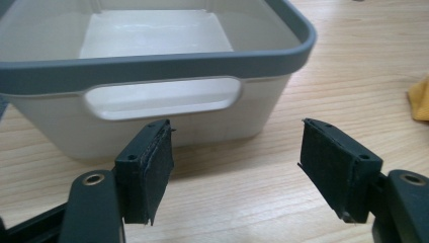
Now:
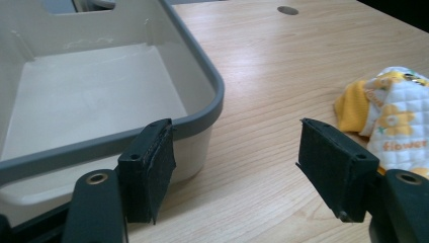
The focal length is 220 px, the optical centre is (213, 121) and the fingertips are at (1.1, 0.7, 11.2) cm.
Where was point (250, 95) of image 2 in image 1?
[312, 71]
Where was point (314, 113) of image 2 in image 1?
[383, 98]
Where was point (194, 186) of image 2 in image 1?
[253, 147]
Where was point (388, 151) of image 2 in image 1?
out of view
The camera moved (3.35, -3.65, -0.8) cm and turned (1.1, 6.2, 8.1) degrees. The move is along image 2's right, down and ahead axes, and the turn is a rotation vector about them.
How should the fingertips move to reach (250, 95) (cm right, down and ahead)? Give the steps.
In image 1: (312, 71)
Lens distortion: small
Without the rotation = (312, 71) rotated by (-1.1, -6.2, -8.1) degrees = (277, 66)
Disparity in y = 66 - 95 = -29 px
Pixels from centre = 66 - 121 = -55 px
Depth = (focal length * move down - pixels from centre * move ahead) / disparity = (220 * (-3.65) - (-55) * (-0.8)) / (-29) = (-803 - 44) / (-29) = -847 / (-29) = 29.2 cm
Right of the camera = (x - centre x) * depth / focal length = (250 - 213) * 29.2 / 220 = 4.9 cm
Down from the camera = (y - centre y) * depth / focal length = (95 - 121) * 29.2 / 220 = -3.5 cm
Offset = (right, down, depth) - fingertips = (4.9, -3.5, 29.2) - (1.1, 0.7, 11.2) = (3.8, -4.2, 18.0) cm
Would the fingertips close on that exact spot? no
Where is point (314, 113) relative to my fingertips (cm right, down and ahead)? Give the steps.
In image 1: (383, 98)
Lens distortion: small
Without the rotation = (383, 98) rotated by (-1.1, -6.2, -8.1) degrees = (343, 83)
Disparity in y = 83 - 113 = -30 px
Pixels from centre = 83 - 121 = -38 px
Depth = (focal length * move down - pixels from centre * move ahead) / disparity = (220 * (-3.65) - (-38) * (-0.8)) / (-30) = (-803 - 30.4) / (-30) = -833.4 / (-30) = 27.8 cm
Right of the camera = (x - centre x) * depth / focal length = (314 - 213) * 27.8 / 220 = 12.8 cm
Down from the camera = (y - centre y) * depth / focal length = (113 - 121) * 27.8 / 220 = -1.0 cm
Offset = (right, down, depth) - fingertips = (12.8, -1.0, 27.8) - (1.1, 0.7, 11.2) = (11.7, -1.7, 16.6) cm
Would the fingertips close on that exact spot? no
